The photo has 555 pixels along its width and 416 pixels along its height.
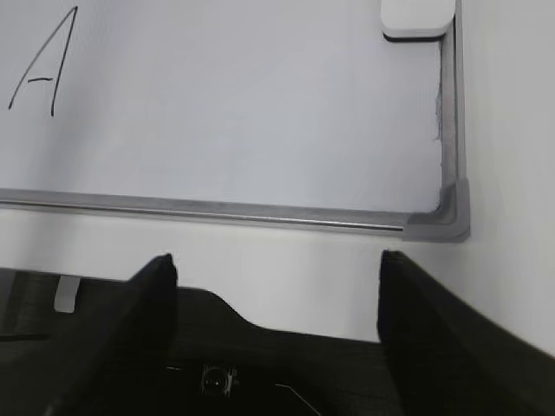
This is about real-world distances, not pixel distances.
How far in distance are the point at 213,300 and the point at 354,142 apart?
0.17m

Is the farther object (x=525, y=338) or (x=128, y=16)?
(x=128, y=16)

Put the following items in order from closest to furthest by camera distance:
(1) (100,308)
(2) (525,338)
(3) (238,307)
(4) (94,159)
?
(1) (100,308)
(2) (525,338)
(3) (238,307)
(4) (94,159)

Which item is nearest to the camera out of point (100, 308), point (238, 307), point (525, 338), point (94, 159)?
point (100, 308)

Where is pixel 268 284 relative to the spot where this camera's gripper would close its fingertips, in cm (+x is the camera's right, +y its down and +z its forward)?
(-0.8, 4.7, 21.2)

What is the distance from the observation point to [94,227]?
382 mm

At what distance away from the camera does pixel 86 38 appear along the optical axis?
469 millimetres

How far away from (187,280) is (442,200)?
0.21m

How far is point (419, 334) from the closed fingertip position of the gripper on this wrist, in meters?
0.04

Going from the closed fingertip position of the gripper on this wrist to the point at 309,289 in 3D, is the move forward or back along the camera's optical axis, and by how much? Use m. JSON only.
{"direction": "forward", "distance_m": 0.204}

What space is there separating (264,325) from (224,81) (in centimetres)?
23.0

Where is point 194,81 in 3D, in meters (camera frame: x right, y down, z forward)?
(-0.083, -0.109, 0.418)

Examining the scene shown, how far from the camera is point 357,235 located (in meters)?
0.33

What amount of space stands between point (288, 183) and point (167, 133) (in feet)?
0.43

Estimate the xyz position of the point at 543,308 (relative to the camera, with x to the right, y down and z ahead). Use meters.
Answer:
(0.179, 0.079, 0.291)

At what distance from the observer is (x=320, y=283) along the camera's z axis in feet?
1.07

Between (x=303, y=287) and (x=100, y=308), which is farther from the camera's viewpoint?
(x=303, y=287)

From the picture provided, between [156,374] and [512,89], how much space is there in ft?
1.17

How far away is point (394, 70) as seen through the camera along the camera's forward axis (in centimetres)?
37.8

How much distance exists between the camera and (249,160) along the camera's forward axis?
1.224 ft

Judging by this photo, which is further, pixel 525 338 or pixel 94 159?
pixel 94 159

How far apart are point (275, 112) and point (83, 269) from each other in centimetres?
21.7

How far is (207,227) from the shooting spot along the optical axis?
36.1cm

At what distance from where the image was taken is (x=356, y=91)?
37.7 cm

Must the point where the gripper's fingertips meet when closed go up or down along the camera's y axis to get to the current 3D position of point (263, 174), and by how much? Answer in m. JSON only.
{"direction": "up", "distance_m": 0.041}

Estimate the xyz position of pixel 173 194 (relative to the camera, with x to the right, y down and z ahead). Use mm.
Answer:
(-93, 2, 376)

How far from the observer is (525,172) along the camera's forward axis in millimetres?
326
